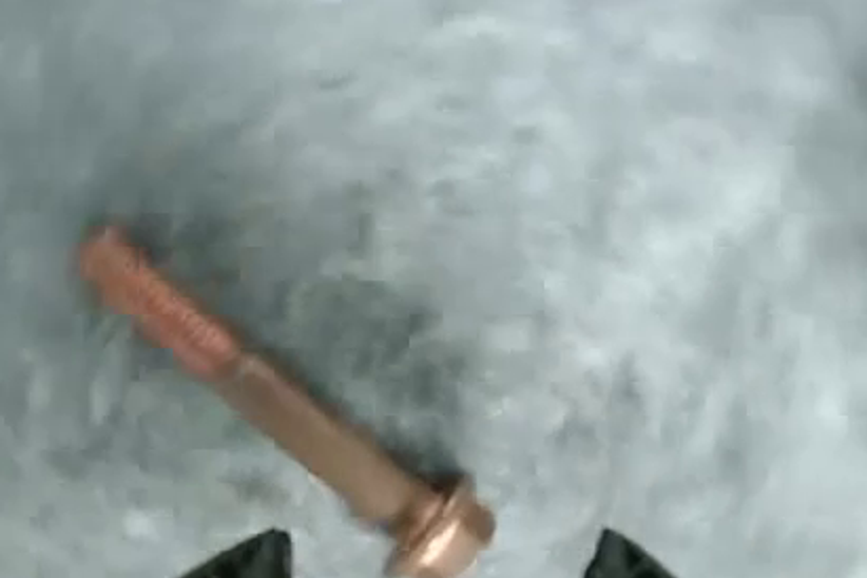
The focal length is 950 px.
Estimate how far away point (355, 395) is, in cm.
15.0
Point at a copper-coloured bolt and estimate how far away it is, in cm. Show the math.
Position in the image: (268, 406)
Edges: (107, 225), (469, 564)
Apparent size = √((469 - 107)² + (564 - 225)²) = 496 px
Physical size ≈ 7.7 cm
Depth = focal length · physical size / apparent size = 950 · 7.7 / 496 = 14.7 cm
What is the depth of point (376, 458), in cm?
14.8
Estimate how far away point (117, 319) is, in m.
0.151
